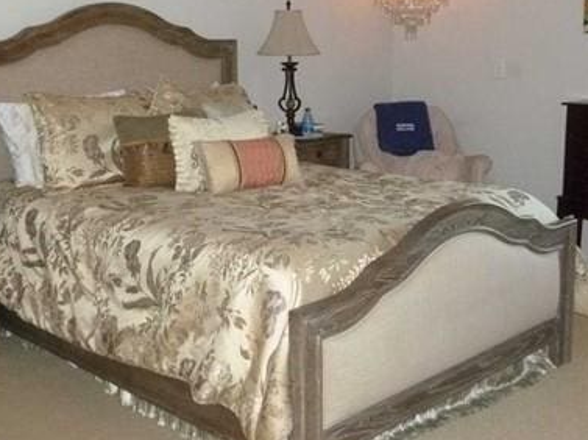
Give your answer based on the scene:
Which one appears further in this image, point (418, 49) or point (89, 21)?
point (418, 49)

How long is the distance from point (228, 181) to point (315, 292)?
118 cm

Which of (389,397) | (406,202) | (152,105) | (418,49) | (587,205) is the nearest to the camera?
(389,397)

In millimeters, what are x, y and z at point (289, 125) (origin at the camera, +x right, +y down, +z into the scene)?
(-30, -604, 5349)

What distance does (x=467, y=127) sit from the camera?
5954mm

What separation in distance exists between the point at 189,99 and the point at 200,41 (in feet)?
2.62

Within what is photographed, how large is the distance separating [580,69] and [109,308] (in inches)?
139

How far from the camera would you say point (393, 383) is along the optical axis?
283 centimetres

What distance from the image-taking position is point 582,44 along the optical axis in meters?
5.26

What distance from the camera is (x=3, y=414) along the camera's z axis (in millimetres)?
3257

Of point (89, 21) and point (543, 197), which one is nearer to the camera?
point (89, 21)

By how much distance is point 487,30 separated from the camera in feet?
18.8

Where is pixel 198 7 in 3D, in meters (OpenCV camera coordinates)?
(-0.57, -1.27, 4.95)

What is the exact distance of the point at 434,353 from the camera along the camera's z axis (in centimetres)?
299

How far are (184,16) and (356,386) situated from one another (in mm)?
2937

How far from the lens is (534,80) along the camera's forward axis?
5533 millimetres

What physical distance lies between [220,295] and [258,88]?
2906mm

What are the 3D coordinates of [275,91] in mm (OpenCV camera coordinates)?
(-123, -845, 5481)

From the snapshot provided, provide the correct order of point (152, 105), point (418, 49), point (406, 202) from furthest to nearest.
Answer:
point (418, 49), point (152, 105), point (406, 202)

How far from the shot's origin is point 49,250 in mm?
3433

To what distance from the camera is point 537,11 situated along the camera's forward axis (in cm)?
543

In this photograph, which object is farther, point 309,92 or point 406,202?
point 309,92

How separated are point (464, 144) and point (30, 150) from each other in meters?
3.23
